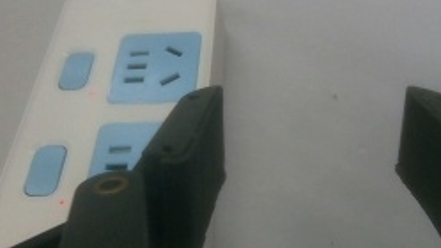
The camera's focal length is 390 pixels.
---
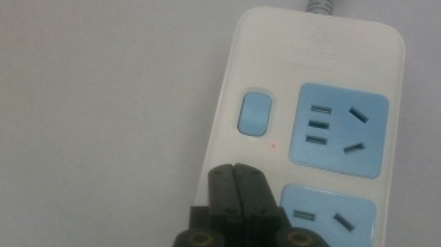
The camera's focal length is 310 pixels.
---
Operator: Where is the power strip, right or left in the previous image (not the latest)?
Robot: Left.
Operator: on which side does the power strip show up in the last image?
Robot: Right.
